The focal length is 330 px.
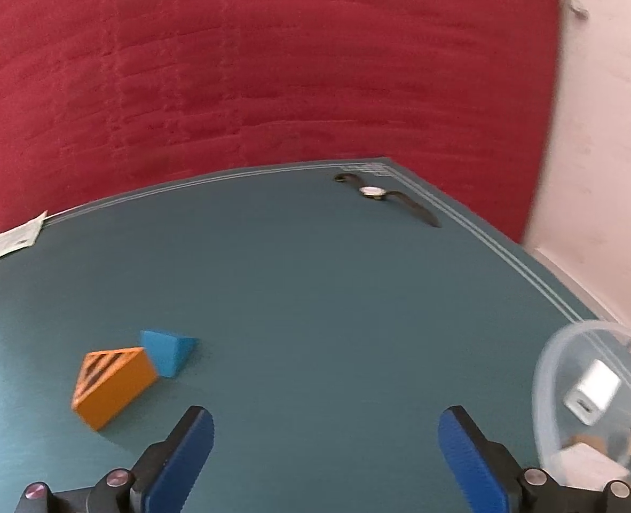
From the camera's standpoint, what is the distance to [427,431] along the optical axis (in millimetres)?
161

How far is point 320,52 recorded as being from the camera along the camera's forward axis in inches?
19.45

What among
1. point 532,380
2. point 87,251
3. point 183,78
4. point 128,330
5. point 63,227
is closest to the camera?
point 532,380

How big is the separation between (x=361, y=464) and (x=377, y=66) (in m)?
0.606

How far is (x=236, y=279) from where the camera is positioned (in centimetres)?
28.2

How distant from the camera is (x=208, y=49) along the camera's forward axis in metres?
0.444

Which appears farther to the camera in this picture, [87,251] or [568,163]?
[568,163]

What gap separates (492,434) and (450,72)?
0.655 m

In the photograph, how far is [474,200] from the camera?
28.94 inches

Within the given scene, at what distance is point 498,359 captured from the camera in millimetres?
207

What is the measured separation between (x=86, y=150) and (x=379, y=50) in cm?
53.1

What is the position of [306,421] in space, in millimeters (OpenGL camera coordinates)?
(-6, -91, -168)

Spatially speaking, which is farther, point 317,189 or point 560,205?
point 560,205

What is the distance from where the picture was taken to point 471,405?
0.571 feet

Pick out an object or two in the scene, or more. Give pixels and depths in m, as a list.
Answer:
- blue wedge [167, 353]: 0.192 m
- orange wedge [113, 390]: 0.159 m
- wristwatch [372, 191]: 0.443 m

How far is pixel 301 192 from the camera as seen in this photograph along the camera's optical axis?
1.476ft

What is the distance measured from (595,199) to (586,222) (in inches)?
2.70

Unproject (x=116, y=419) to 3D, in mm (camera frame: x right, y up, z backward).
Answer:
(-126, -93, -160)
